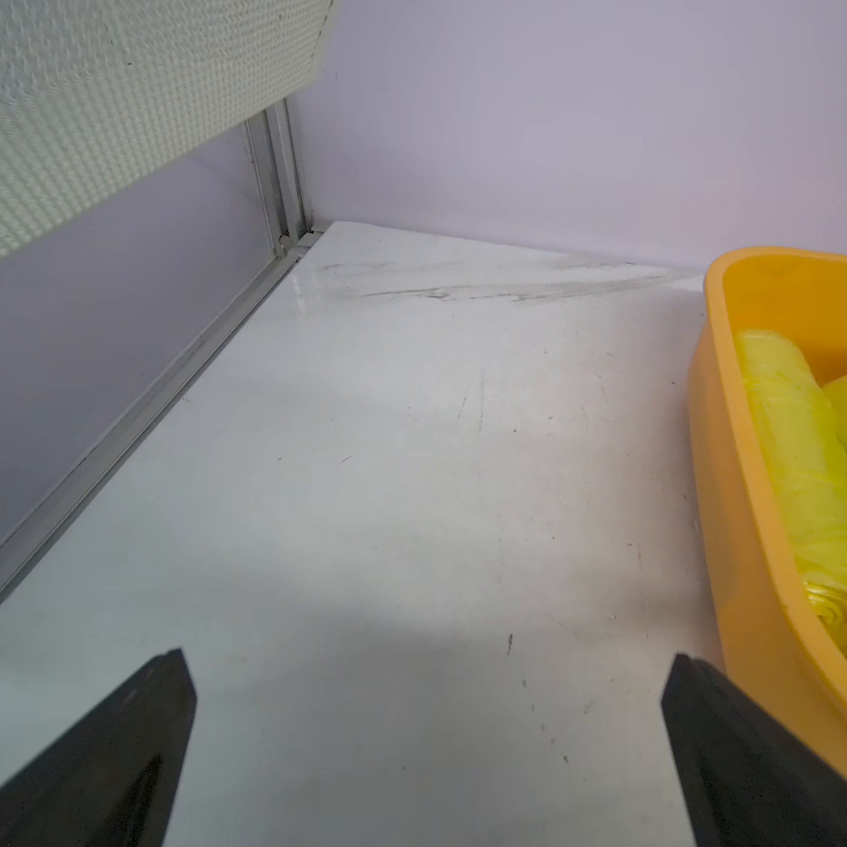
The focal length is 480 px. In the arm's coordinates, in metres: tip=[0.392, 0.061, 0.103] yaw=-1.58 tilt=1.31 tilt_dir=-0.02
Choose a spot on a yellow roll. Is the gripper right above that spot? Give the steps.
Yellow roll: pixel (805, 470)
Going straight down, the gripper lands at: (444, 795)
Offset right in the image ≈ 0.131 m
Offset up in the image ≈ 0.078 m
Image right, in the arm's axes = (cos(yaw), sin(yaw)) = (cos(-1.58), sin(-1.58)) = (-0.009, -1.000)
Image up, in the arm's axes = (-sin(yaw), cos(yaw)) = (1.000, -0.009)
Move = offset right * image right + offset up * image up = 0.131 * (-0.009, -1.000) + 0.078 * (1.000, -0.009) = (0.077, -0.132) m
Target = tip + move = (0.392, 0.061) + (0.077, -0.132) = (0.469, -0.071) m
Length of the move = sqrt(0.077^2 + (-0.132)^2) = 0.153 m
Lined up (within 0.02 m)? 0.153 >= 0.02, so no
